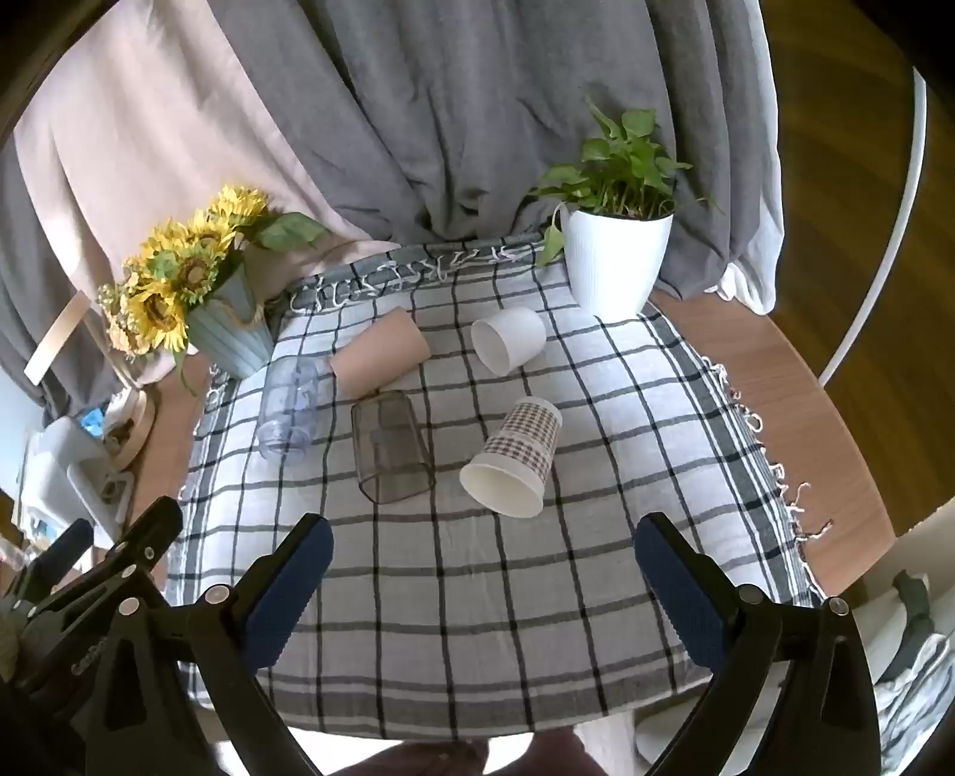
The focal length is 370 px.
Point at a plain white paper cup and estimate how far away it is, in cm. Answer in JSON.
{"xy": [508, 341], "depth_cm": 37.9}
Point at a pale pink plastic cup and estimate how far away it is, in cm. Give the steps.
Position in the image: (382, 353)
Endpoints: (337, 380), (418, 330)
Size in the image = √((418 - 337)² + (380 - 330)²) = 95 px
Real size ≈ 10.9 cm
Depth = focal length × real size / size in the image = 370 × 10.9 / 95 = 42.5 cm
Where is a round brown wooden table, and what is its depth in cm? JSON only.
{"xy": [776, 382], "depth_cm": 37.2}
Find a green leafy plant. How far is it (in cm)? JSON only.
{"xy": [615, 263], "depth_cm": 38.6}
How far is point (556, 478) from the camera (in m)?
0.34
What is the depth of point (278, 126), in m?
0.37
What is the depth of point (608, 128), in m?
0.32
